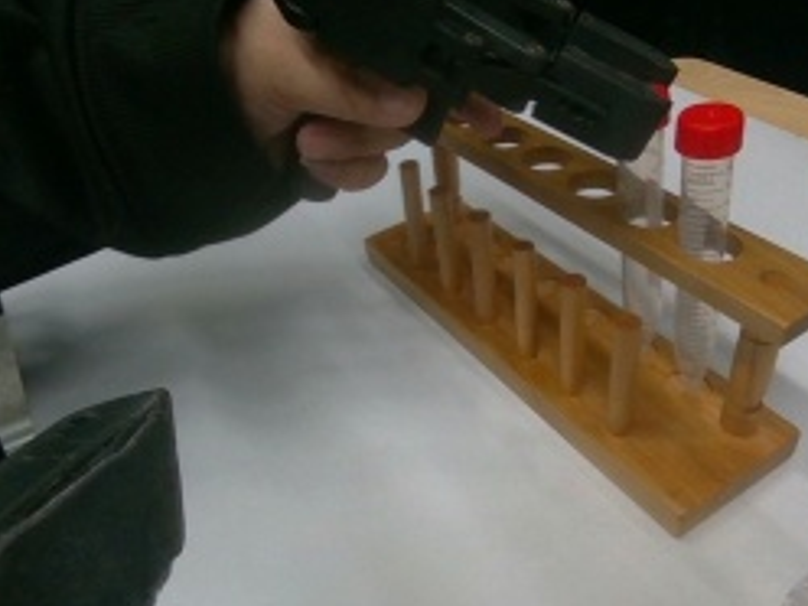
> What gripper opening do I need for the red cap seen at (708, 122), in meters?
0.019 meters
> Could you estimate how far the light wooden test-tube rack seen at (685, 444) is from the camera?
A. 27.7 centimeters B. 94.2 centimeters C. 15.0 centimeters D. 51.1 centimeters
A
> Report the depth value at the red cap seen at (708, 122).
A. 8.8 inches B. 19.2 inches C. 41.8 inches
A
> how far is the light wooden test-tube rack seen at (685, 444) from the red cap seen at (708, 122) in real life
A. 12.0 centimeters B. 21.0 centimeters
A
